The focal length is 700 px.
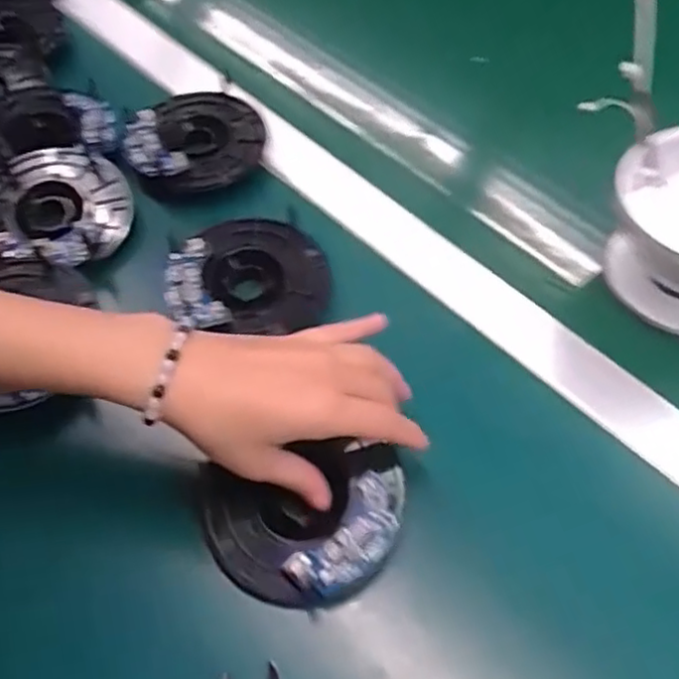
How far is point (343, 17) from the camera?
102.0 cm

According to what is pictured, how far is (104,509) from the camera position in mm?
394

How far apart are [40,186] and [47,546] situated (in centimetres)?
23.9

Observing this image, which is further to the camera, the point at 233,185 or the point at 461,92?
the point at 461,92

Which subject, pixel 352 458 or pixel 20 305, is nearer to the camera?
pixel 20 305

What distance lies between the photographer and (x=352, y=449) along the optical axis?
15.83 inches

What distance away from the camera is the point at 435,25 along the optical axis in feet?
3.55

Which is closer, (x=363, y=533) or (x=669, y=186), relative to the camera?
(x=363, y=533)

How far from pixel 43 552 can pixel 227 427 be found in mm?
149

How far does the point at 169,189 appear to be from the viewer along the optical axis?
19.16 inches

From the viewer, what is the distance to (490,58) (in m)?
1.16

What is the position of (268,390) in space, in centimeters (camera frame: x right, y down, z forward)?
(-3.2, 2.3, 31.8)

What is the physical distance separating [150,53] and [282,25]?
1.325 feet

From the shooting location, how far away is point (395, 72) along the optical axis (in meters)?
1.16

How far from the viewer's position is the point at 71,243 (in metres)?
0.44

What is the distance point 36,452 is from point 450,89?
3.361 ft

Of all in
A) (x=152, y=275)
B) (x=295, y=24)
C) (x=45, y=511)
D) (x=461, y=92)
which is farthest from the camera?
(x=461, y=92)

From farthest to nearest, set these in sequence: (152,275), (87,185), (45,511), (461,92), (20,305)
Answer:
(461,92) → (87,185) → (152,275) → (45,511) → (20,305)

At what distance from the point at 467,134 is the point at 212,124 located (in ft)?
2.92

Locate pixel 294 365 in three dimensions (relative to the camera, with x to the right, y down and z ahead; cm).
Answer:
(-2.1, 1.2, 32.5)

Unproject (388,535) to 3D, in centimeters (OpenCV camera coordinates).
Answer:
(2.4, 9.7, 34.6)

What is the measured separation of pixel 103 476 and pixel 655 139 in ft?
1.25

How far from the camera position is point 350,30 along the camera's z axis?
105.1cm
